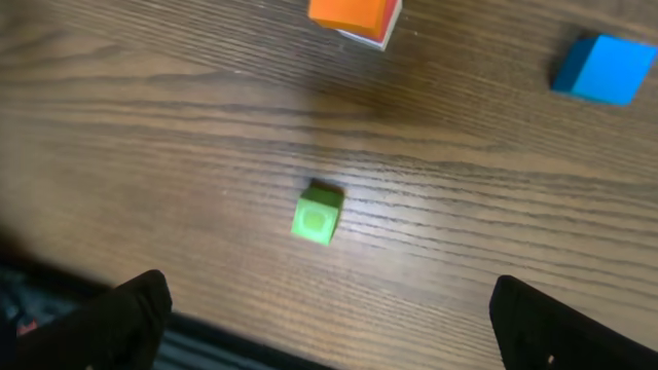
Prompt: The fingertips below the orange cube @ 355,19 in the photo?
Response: Yes.

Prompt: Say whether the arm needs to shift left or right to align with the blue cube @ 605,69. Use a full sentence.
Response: Horizontally, the blue cube @ 605,69 is offset from the gripper to the right.

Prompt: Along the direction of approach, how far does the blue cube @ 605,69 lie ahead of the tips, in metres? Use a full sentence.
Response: Along the gripper's pointing direction, the blue cube @ 605,69 lies ahead of the fingertips by 0.092 m.

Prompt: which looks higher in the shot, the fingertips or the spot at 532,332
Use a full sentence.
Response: The fingertips are higher in the shot.

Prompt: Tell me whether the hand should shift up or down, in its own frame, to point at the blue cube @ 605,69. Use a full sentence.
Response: In the tool frame, pointing straight at the blue cube @ 605,69 requires the gripper to move up.

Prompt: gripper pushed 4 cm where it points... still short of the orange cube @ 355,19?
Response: yes

